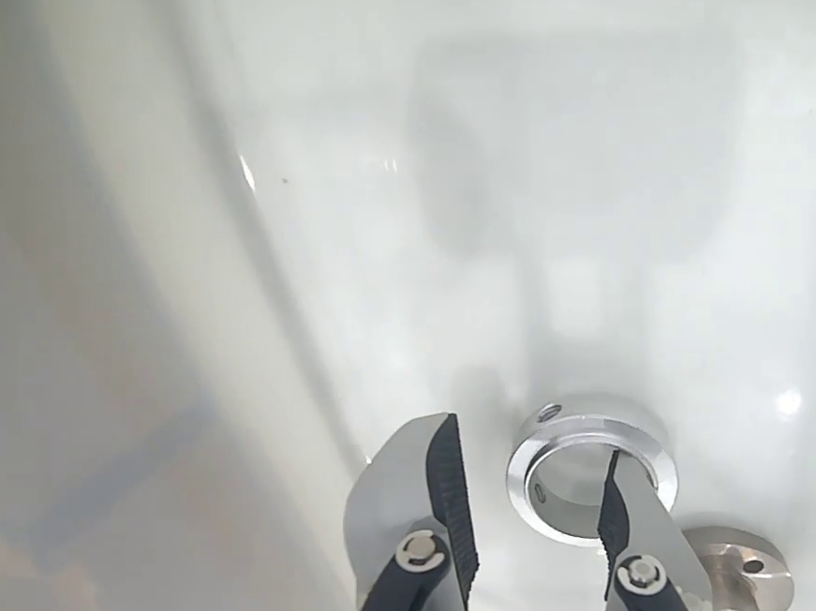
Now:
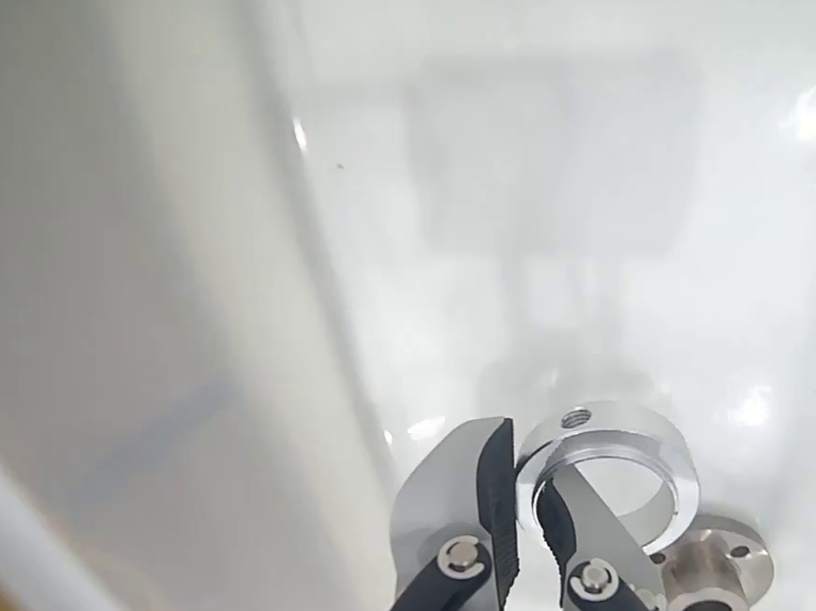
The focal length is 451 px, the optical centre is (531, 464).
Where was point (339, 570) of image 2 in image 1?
[336, 593]
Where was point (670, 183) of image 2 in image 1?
[636, 166]
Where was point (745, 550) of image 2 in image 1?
[758, 565]
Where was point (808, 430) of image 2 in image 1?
out of view
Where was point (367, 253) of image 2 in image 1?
[323, 269]
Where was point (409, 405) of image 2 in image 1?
[385, 425]
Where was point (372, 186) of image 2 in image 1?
[319, 199]
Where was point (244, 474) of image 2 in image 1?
[225, 503]
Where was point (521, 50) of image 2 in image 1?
[456, 36]
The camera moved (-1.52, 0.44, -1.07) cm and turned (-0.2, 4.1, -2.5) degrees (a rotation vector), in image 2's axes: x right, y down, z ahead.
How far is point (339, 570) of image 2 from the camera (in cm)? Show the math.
In image 1: (336, 593)
Lens distortion: small
Without the rotation = (336, 593) rotated by (0.2, -4.1, 2.5) degrees = (291, 586)
Parallax in x = 291 - 339 = -48 px
Pixels from centre = 291 - 531 = -240 px
Depth = (focal length * move right - pixels from centre * move ahead) / parallax = (451 * (-1.52) - (-240) * (-1.07)) / (-48) = (-685.52 - 256.8) / (-48) = -942.32 / (-48) = 19.6 cm
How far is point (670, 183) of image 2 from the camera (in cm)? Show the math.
In image 1: (636, 166)
Lens distortion: too large to triangulate
Depth: about 10.7 cm
